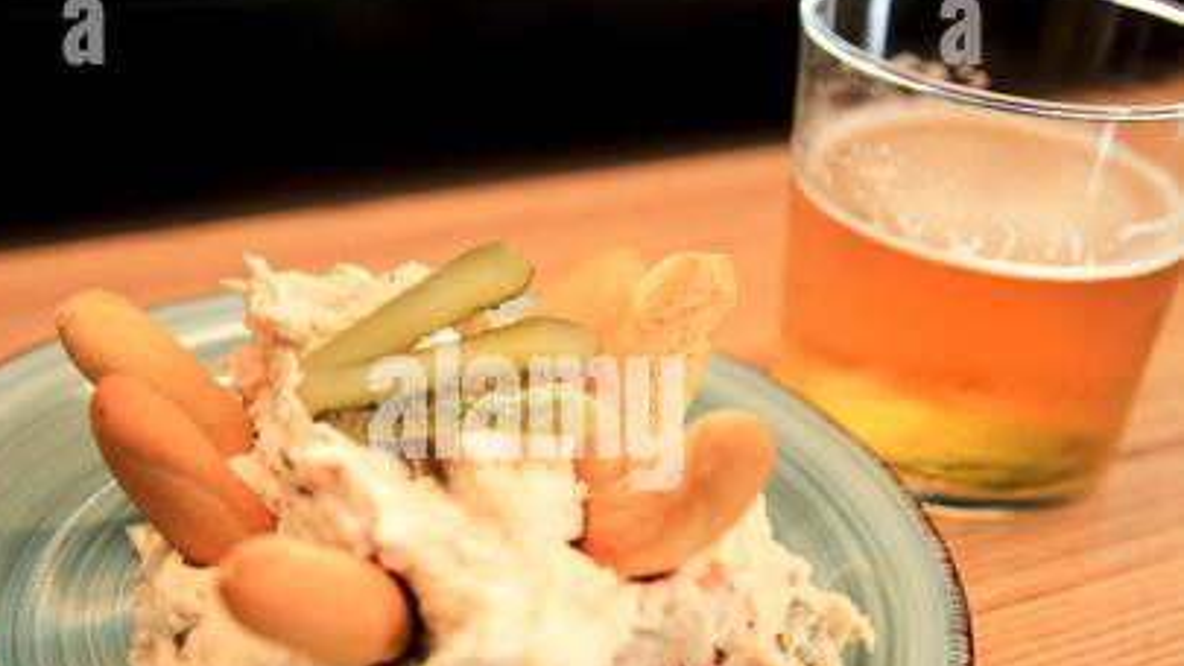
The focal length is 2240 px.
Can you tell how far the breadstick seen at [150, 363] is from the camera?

40 cm

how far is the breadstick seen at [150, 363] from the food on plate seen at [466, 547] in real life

8 cm

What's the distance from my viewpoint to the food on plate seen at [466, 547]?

35 cm

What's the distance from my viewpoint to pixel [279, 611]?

34 cm

